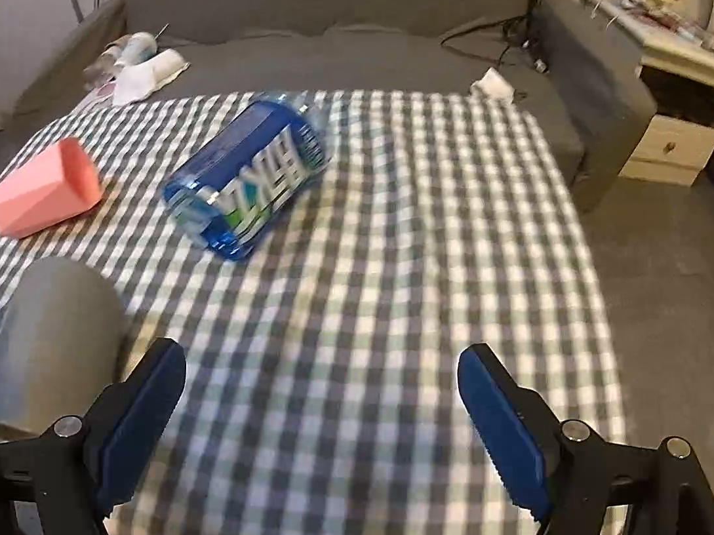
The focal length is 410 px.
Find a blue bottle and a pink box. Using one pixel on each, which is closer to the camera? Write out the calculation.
Blue bottle: pixel (226, 193), depth ~ 21.4 cm
Pink box: pixel (55, 187), depth ~ 25.8 cm
Depths: 21.4 < 25.8
Closer: blue bottle
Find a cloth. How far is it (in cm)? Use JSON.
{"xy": [321, 459], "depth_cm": 17.4}
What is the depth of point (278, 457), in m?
0.175
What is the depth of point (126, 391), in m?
0.080
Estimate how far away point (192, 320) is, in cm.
23.1
